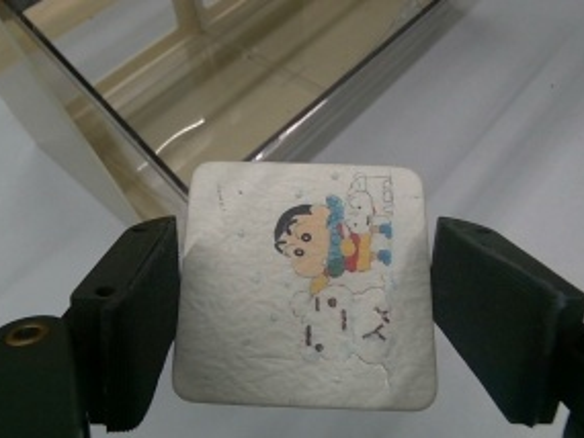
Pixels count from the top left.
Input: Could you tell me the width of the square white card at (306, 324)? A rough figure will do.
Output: 5 cm
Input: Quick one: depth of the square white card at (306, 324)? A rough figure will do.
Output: 9 cm
